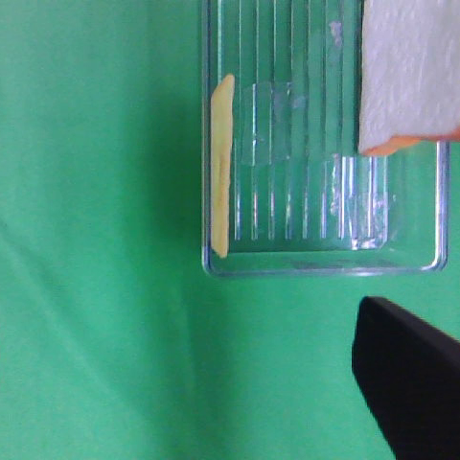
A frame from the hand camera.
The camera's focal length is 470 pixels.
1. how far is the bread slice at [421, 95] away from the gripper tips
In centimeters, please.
Approximately 19.2 centimetres
